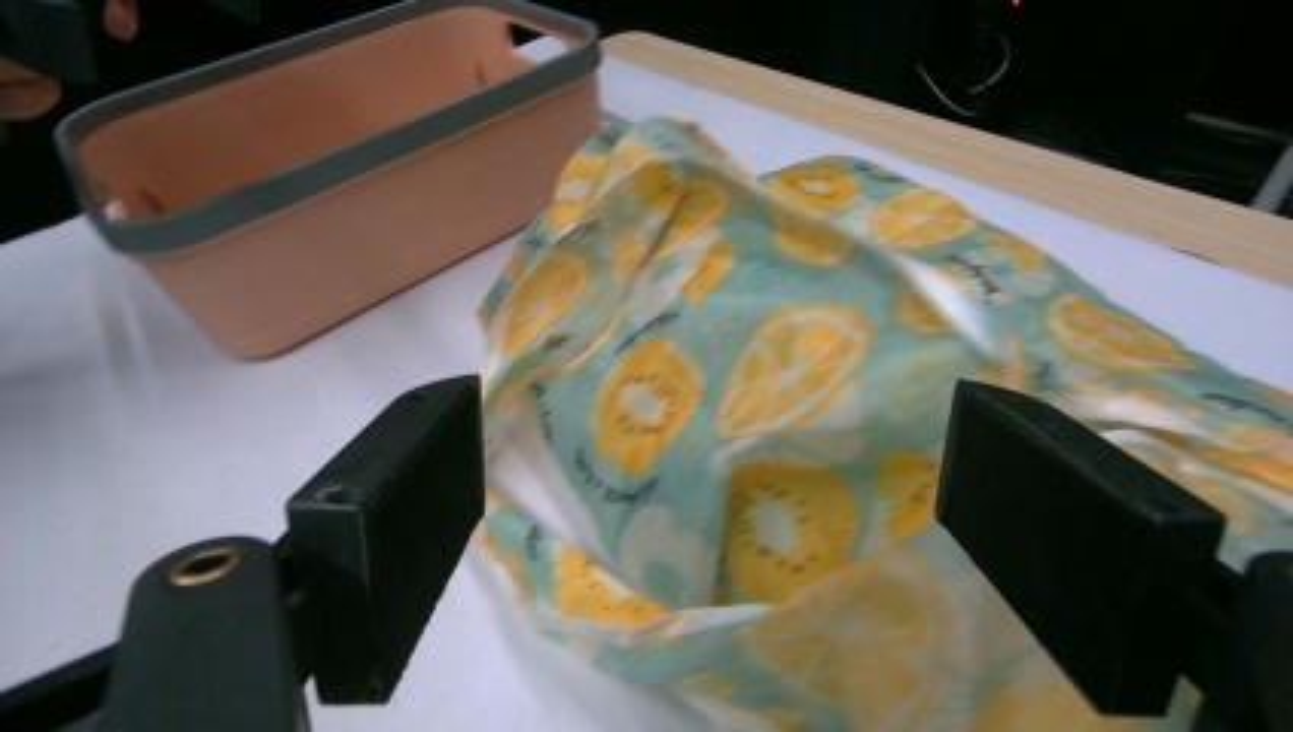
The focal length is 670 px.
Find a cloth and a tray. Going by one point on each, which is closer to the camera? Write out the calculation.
Cloth: at (763, 398), depth ≈ 18.8 cm
Tray: at (352, 184), depth ≈ 31.4 cm
Comparison: 18.8 < 31.4
Closer to the camera: cloth
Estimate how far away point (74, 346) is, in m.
0.375
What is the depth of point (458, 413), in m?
0.086
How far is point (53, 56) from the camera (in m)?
0.194
